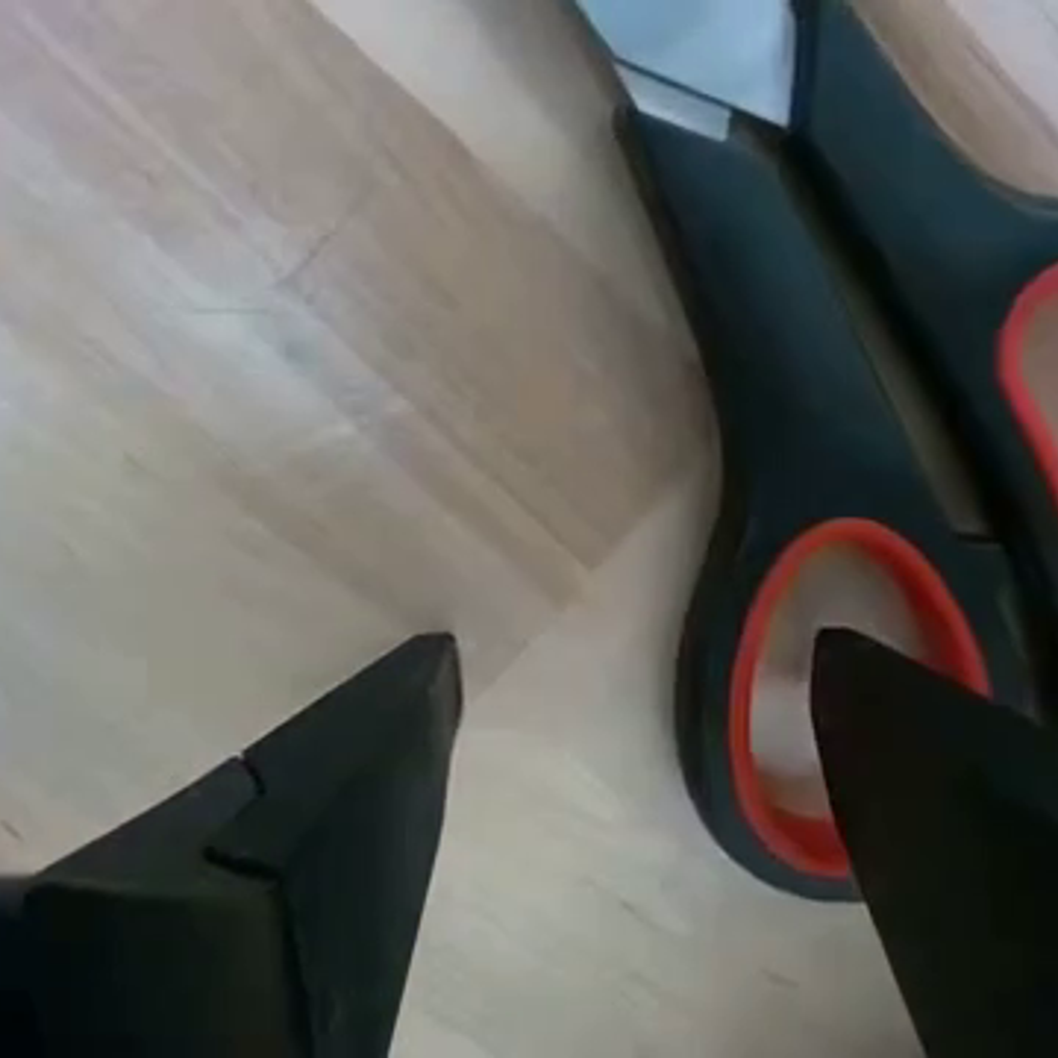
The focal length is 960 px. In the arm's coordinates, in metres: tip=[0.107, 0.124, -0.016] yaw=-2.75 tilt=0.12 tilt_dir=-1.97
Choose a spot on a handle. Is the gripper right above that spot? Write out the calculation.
Handle: at (980, 251)
Spot straight below the gripper: (653, 682)
Offset right in the image ~ 0.032 m
Offset up in the image ~ 0.048 m
Image right, in the arm's axes = (cos(yaw), sin(yaw)) = (cos(-2.75), sin(-2.75)) = (-0.924, -0.382)
Image up, in the arm's axes = (-sin(yaw), cos(yaw)) = (0.382, -0.924)
Move = offset right * image right + offset up * image up = 0.032 * (-0.924, -0.382) + 0.048 * (0.382, -0.924) = (-0.011, -0.057) m
Target = tip + move = (0.107, 0.124) + (-0.011, -0.057) = (0.096, 0.067) m
Distance to move = sqrt((-0.011)**2 + (-0.057)**2) = 0.058 m
Lined up (within 0.02 m)? 0.058 >= 0.02, so no
